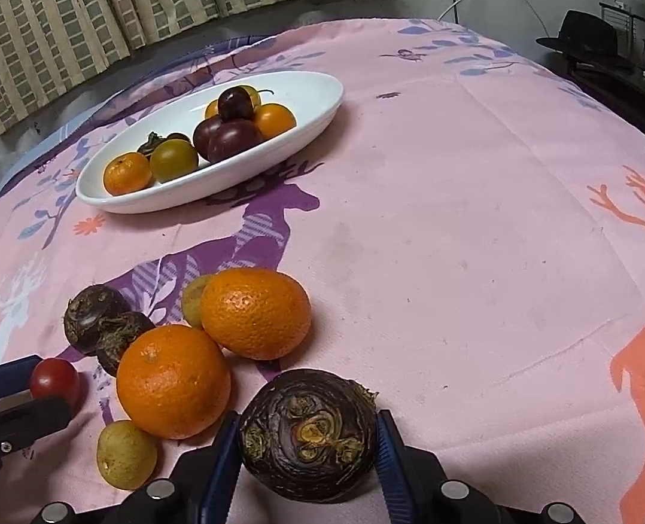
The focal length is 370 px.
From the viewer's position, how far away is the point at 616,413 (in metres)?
0.095

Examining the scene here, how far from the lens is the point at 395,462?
3.20 inches

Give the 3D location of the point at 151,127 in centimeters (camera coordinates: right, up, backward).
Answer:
(-19.4, 16.5, -37.9)

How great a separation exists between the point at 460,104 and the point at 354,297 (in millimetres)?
230

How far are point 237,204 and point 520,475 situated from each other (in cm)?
22.2

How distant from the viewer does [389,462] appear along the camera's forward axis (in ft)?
0.280

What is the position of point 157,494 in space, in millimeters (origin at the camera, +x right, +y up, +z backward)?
(-36, -49, -62)

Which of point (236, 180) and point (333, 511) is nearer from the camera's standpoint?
point (333, 511)

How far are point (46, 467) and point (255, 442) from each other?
12.8cm

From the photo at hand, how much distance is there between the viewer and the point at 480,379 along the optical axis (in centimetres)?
12.3

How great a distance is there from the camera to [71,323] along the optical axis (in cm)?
16.8

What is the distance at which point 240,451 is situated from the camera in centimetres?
10.0

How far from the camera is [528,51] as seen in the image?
96.9 cm

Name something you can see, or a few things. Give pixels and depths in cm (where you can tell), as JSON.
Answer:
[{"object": "pink tablecloth", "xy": [486, 254], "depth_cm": 16.6}, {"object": "dark water chestnut", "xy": [310, 433]}]

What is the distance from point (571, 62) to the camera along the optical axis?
84.5 cm

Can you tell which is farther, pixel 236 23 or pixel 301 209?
pixel 236 23

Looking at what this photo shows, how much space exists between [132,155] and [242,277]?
0.211 metres

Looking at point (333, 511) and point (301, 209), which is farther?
point (301, 209)
